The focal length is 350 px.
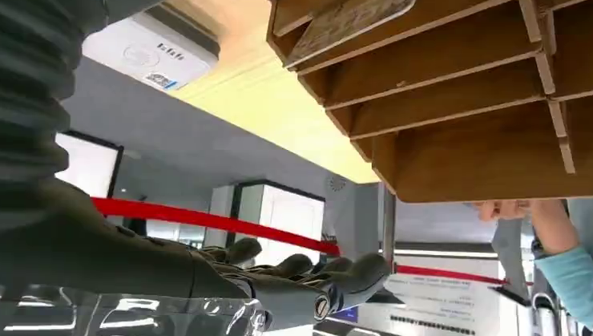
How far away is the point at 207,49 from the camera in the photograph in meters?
0.288

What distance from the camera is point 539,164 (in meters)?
0.171

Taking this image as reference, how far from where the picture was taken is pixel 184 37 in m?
0.273

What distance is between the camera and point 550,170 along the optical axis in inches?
6.57

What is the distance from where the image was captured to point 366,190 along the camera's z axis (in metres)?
1.694

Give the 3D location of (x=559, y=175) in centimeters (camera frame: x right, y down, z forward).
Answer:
(12.7, 0.3, 16.4)

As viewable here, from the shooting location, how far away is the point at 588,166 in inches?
6.21

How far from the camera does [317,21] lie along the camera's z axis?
14.4 centimetres

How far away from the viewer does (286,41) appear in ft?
0.560

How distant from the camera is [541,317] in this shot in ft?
5.987
